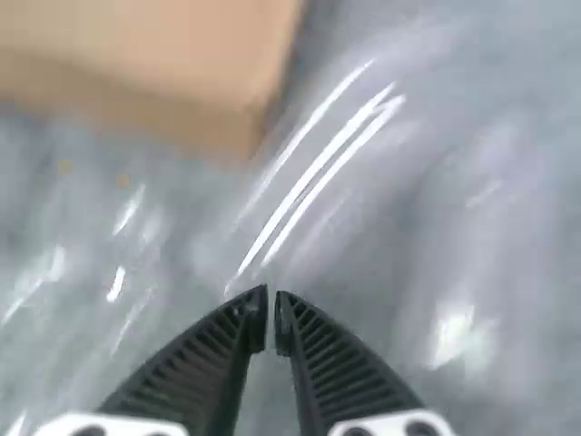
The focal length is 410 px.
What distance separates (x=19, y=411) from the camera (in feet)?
0.454

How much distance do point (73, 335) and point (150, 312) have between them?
27 millimetres

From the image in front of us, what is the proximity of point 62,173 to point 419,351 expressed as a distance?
0.147m

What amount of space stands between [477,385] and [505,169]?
8.3 centimetres

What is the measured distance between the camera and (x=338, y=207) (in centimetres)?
15.7

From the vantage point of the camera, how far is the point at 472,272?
156mm

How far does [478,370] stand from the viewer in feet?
0.494

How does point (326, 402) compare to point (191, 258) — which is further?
point (191, 258)

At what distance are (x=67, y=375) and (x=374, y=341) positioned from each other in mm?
108

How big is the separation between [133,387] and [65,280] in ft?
0.255

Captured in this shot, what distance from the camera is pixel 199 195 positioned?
0.509 ft

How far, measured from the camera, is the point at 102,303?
0.480ft

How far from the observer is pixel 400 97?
6.52 inches

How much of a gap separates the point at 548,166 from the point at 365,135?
0.075 m

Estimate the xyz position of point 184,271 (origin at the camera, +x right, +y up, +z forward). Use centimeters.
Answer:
(-4.2, -1.9, 15.0)

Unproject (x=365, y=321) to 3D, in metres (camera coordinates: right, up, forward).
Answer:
(0.024, -0.037, 0.149)

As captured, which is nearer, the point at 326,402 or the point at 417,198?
the point at 326,402

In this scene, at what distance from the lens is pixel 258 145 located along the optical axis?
0.158 metres

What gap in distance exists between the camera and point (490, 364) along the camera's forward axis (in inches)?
5.96

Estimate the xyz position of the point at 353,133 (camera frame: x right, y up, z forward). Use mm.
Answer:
(22, 34, 162)
